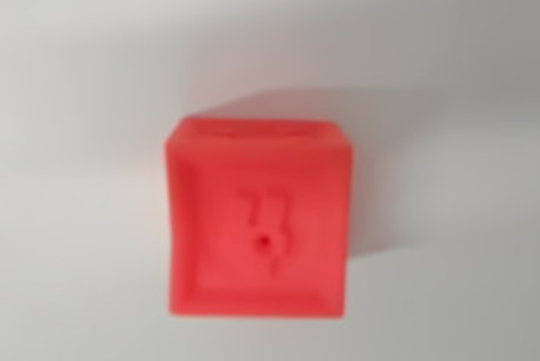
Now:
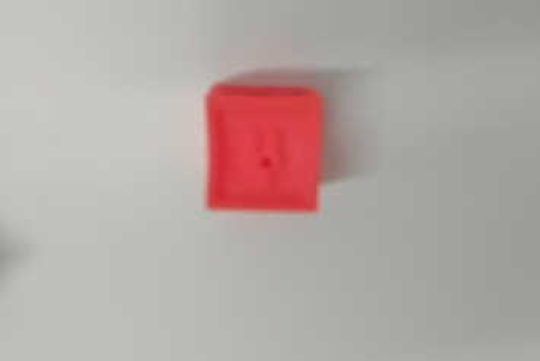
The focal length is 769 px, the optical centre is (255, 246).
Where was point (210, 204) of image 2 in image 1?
[175, 308]
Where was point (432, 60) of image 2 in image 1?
[513, 79]
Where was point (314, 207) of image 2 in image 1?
[338, 312]
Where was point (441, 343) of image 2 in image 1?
out of view
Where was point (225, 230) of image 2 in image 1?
[206, 326]
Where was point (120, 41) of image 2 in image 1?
[46, 54]
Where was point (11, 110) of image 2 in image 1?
out of view
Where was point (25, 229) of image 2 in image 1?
out of view
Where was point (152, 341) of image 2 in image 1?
out of view
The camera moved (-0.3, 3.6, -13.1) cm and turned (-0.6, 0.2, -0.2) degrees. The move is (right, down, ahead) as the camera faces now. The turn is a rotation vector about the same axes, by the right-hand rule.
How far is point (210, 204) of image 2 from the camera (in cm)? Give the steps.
Match in image 1: (175, 308)
Lens distortion: small
Without the rotation = (175, 308) rotated by (0.6, -0.2, 0.2) degrees = (172, 300)
Disparity in y = 300 - 204 = 96 px
Pixels from centre = 300 - 246 = 54 px
Depth = (focal length * move down - pixels from centre * move ahead) / disparity = (769 * 3.6 - 54 * (-13.1)) / 96 = (2768.4 - (-707.4)) / 96 = 3475.8 / 96 = 36.2 cm
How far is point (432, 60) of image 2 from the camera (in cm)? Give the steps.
Match in image 1: (513, 79)
Lens distortion: small
Without the rotation = (513, 79) rotated by (0.6, -0.2, 0.2) degrees = (511, 72)
Disparity in x = 511 - 432 = 79 px
Pixels from centre = 511 - 255 = 256 px
Depth = (focal length * move right - pixels from centre * move ahead) / disparity = (769 * (-0.3) - 256 * (-13.1)) / 79 = (-230.7 - (-3353.6)) / 79 = 3122.9 / 79 = 39.5 cm
